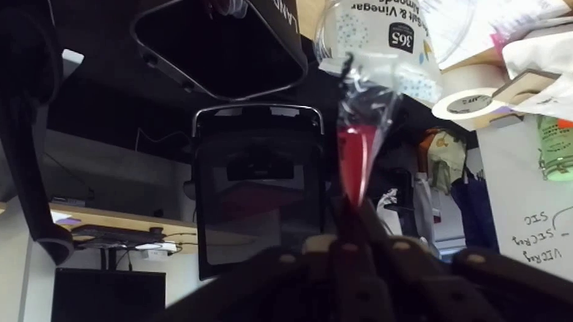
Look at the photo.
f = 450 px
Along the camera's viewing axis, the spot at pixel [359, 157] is fifteen centimetres out.
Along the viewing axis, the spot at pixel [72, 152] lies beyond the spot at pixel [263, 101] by sixty-five centimetres.
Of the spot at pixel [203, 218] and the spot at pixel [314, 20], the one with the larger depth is the spot at pixel [203, 218].
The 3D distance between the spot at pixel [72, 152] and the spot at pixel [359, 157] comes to three hundred four centimetres.
